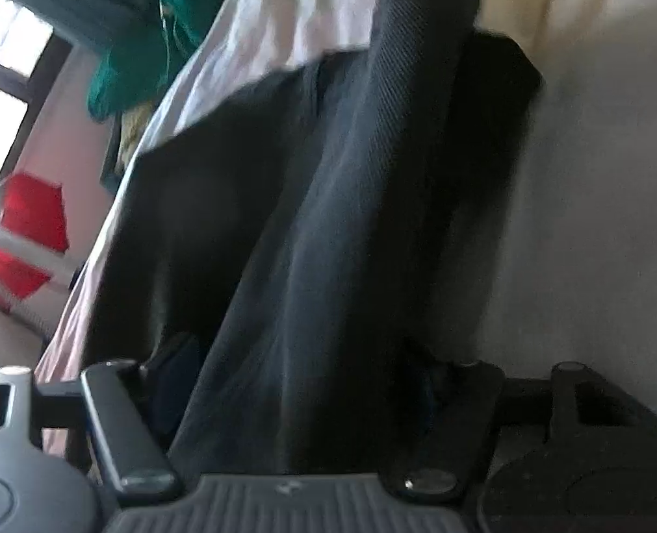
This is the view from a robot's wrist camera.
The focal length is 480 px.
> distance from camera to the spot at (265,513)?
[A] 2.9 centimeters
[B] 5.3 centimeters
B
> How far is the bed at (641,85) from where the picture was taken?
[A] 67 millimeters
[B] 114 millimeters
B
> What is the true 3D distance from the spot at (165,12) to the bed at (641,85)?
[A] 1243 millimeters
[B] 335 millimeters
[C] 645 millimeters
A
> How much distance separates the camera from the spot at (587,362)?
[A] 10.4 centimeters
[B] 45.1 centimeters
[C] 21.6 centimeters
A
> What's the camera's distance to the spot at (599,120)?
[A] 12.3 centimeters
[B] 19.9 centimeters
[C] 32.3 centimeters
A
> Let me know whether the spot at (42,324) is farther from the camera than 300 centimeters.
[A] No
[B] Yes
A
